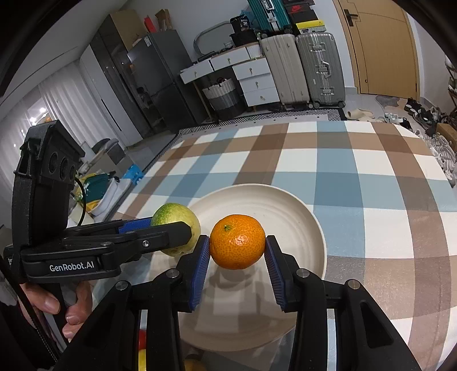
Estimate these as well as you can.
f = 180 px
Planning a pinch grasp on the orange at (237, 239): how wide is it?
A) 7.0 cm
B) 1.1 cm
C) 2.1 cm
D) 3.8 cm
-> D) 3.8 cm
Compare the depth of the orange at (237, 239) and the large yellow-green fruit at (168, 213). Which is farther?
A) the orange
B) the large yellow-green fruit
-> B) the large yellow-green fruit
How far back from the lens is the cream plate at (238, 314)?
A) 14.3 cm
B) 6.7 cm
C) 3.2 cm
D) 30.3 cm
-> A) 14.3 cm
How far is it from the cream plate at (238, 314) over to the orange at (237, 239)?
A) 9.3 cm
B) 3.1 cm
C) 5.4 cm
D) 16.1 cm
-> A) 9.3 cm
